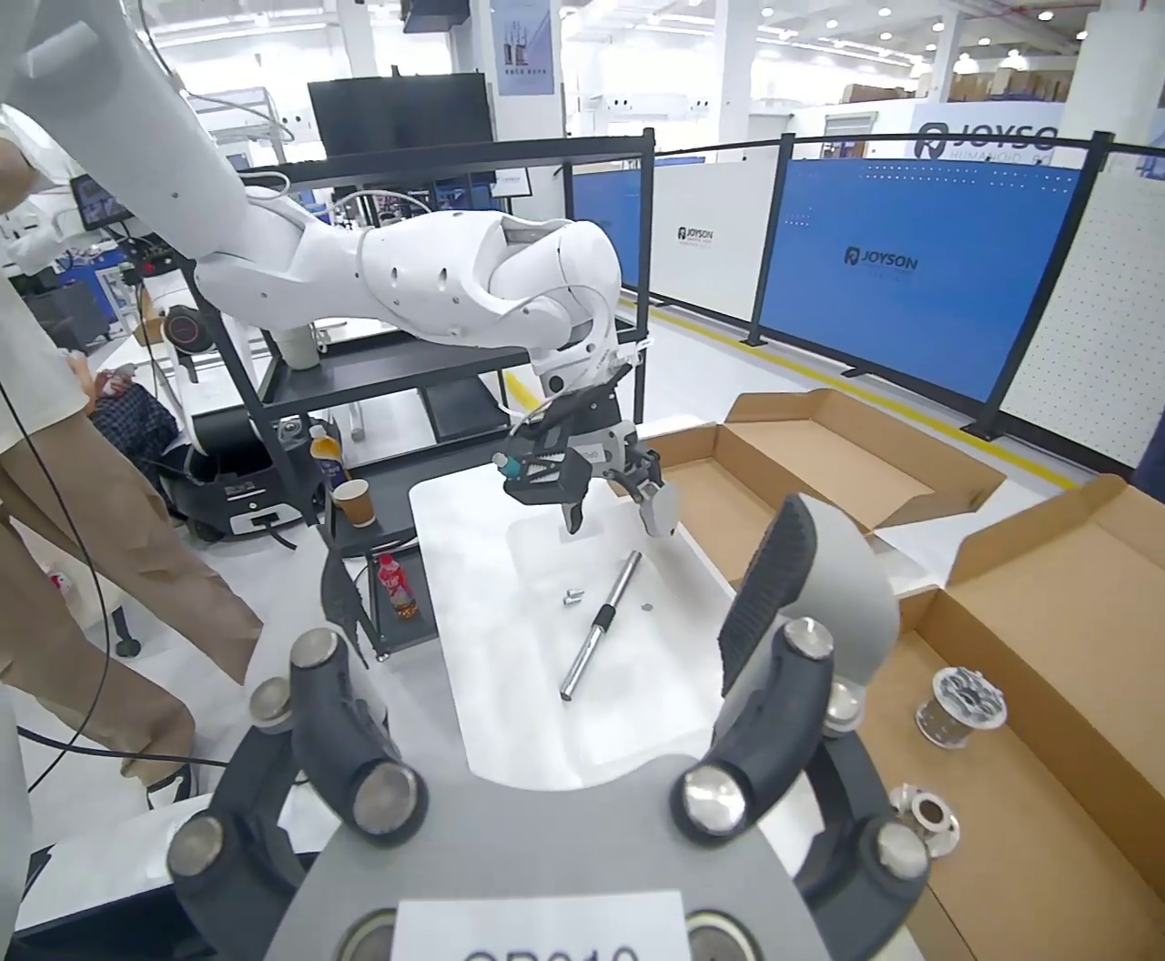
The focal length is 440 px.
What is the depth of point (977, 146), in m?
1.693
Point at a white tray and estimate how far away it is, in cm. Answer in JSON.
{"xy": [511, 693], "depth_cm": 42.9}
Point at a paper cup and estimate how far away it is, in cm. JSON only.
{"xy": [351, 501], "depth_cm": 107.5}
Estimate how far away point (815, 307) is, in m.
2.465
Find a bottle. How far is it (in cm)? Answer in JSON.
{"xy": [396, 582], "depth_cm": 117.6}
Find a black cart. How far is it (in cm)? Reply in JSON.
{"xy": [392, 384], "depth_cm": 89.6}
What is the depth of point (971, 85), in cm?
272.1
